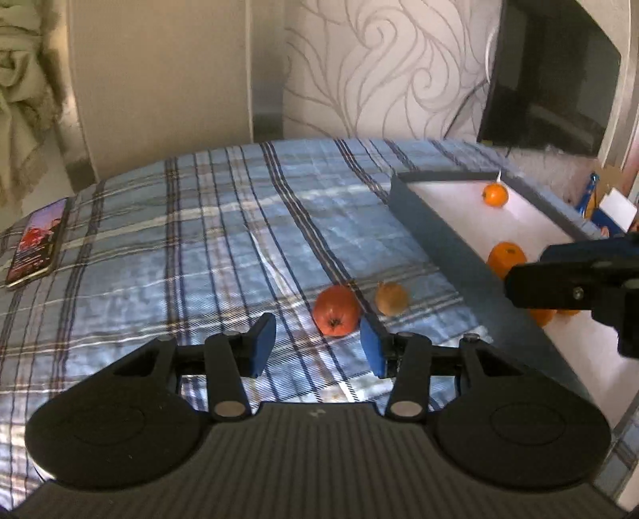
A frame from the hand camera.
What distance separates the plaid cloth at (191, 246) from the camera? Around 0.25 meters
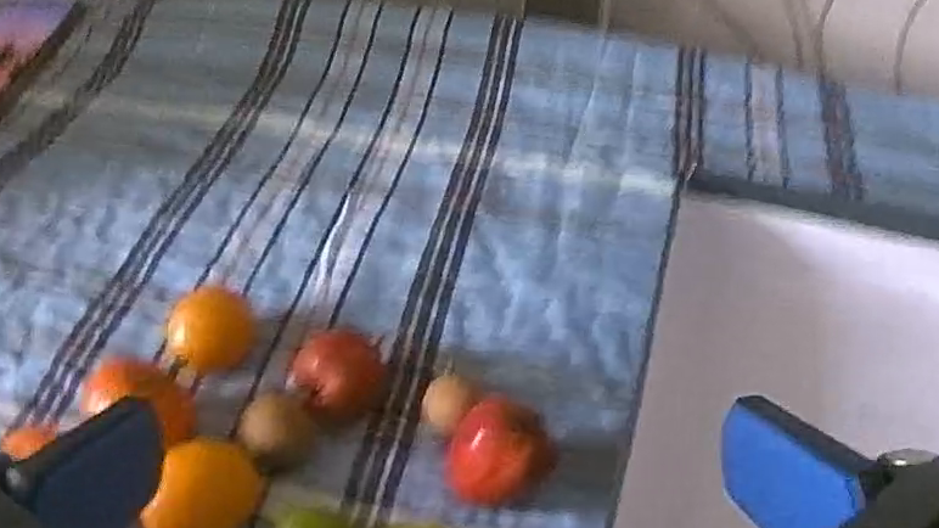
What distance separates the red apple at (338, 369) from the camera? Around 0.30 meters
